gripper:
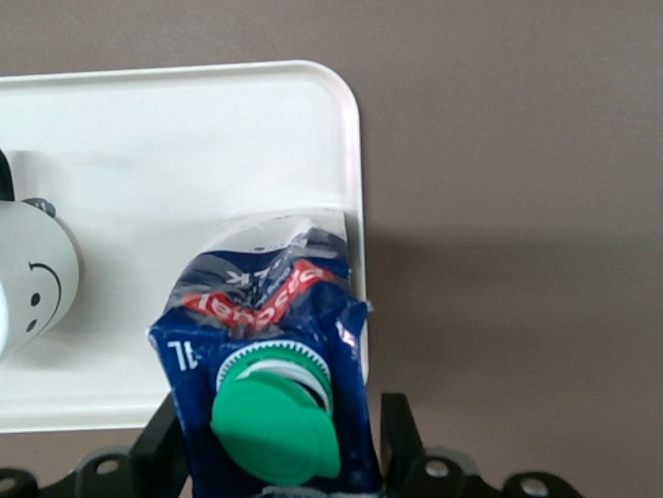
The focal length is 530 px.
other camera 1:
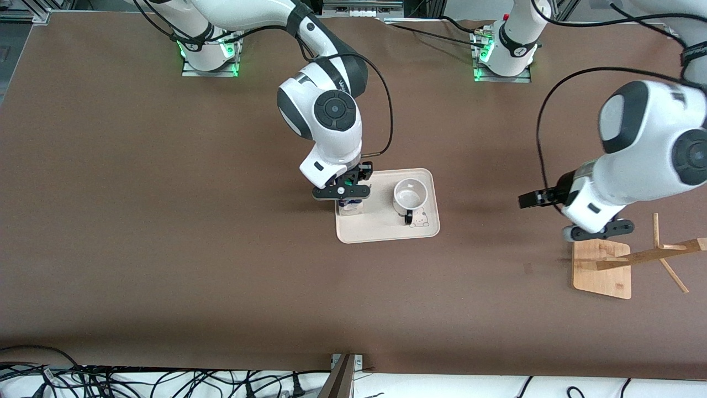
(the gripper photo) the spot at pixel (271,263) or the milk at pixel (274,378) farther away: spot at pixel (271,263)
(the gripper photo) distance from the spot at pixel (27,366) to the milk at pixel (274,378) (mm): 294
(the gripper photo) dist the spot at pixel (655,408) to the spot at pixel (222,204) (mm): 312
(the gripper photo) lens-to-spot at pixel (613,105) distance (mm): 311
